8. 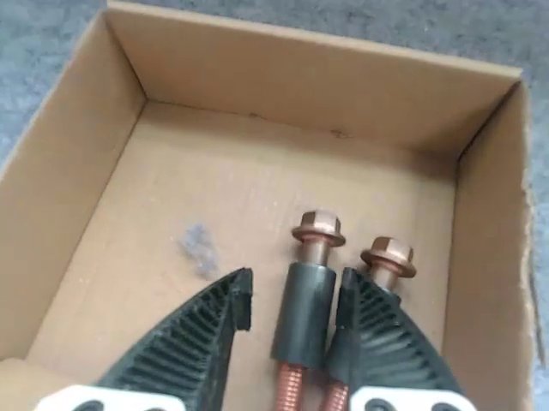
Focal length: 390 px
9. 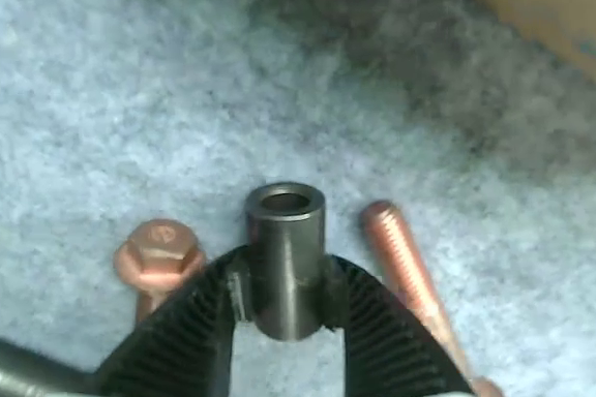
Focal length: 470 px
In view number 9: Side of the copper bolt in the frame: left.
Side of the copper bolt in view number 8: right.
